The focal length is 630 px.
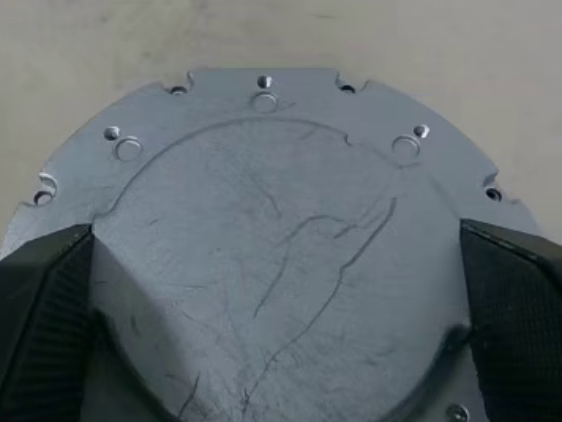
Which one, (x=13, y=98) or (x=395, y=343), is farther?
(x=13, y=98)

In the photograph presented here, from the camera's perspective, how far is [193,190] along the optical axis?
10.1 centimetres

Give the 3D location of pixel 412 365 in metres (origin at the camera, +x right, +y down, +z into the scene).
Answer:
(0.018, 0.022, 0.093)

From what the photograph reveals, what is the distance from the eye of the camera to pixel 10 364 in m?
0.06

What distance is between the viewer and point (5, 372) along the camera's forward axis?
0.06m

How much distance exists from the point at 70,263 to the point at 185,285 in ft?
0.06

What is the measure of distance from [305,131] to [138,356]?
46 mm

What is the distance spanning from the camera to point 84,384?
88 millimetres

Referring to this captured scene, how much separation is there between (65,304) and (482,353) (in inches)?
2.30

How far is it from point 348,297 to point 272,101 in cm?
3.7

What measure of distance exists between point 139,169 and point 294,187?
0.03 m

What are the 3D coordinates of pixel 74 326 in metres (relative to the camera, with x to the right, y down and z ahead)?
(-0.028, 0.016, 0.084)

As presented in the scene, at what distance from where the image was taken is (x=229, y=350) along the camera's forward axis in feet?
0.30

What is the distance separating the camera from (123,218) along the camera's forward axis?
9.9 cm

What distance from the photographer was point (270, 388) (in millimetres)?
89

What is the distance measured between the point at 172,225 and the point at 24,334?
0.04 meters

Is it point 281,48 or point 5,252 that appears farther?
point 281,48

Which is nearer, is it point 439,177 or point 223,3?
point 439,177

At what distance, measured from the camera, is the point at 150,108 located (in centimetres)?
10.9

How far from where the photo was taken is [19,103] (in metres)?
0.15

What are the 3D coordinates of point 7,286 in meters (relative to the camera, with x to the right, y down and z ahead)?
(-0.033, 0.009, 0.072)
